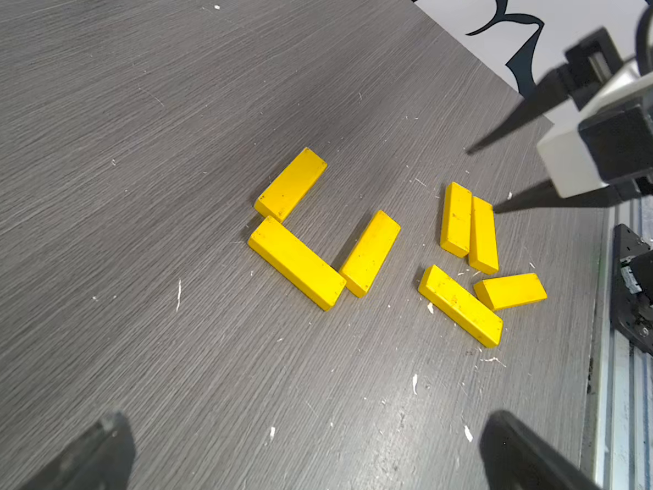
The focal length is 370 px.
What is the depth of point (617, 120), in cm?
16.1
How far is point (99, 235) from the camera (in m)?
0.280
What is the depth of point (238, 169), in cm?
35.9
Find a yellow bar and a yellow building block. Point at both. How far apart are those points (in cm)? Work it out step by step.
Yellow bar: pixel (457, 197), depth ≈ 44.2 cm
Yellow building block: pixel (439, 288), depth ≈ 36.2 cm
Offset in the image plane ≈ 10.4 cm
Depth offset = 44.2 - 36.2 = 8.0 cm
Straight-line distance = √(offset in the image plane² + depth offset²) = √(10.4² + 8.0²) = 13.1 cm
